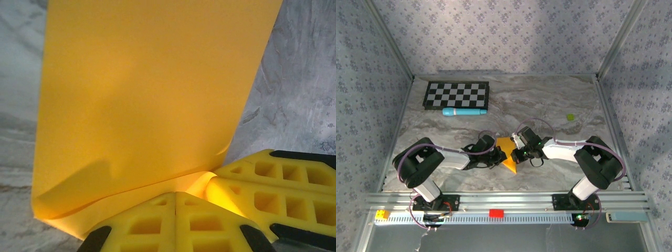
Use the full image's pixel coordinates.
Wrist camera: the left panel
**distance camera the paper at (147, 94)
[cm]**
Approximately 6.6 centimetres.

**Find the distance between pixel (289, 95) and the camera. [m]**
Approximately 0.190 metres.

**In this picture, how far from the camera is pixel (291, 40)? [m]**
Approximately 0.147 metres.

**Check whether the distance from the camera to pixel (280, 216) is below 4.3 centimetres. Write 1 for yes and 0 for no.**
0

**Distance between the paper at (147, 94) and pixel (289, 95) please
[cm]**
Approximately 17.2 centimetres.

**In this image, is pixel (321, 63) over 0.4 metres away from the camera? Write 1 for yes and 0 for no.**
0

